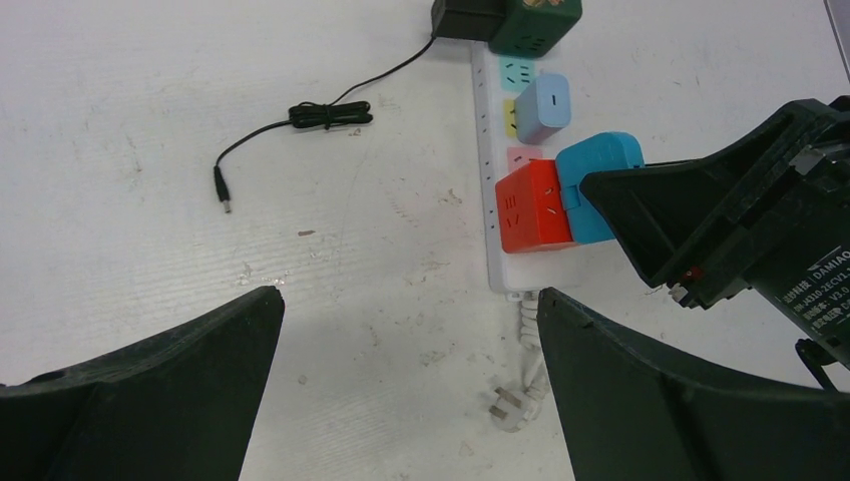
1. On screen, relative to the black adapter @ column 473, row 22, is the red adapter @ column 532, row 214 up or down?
down
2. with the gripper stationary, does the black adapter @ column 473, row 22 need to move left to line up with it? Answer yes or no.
Yes.
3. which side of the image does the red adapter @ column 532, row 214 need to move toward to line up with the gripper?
left
